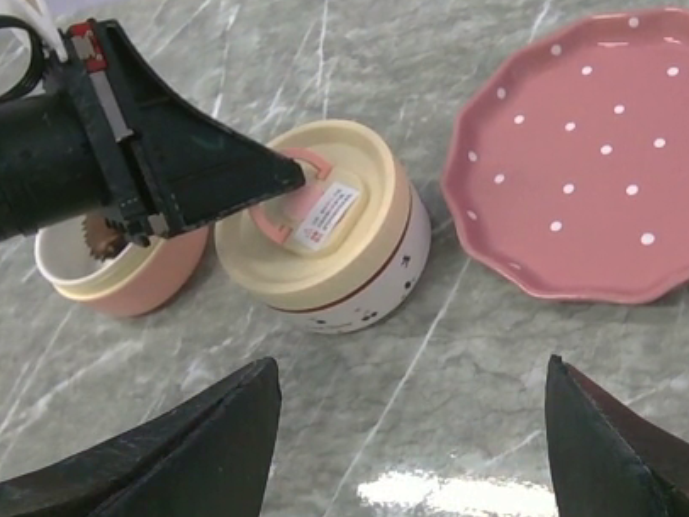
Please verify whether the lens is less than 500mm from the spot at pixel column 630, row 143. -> Yes.
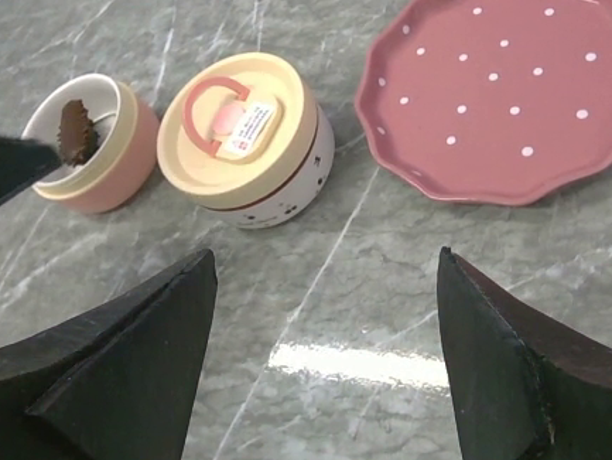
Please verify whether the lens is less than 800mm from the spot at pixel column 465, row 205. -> Yes.
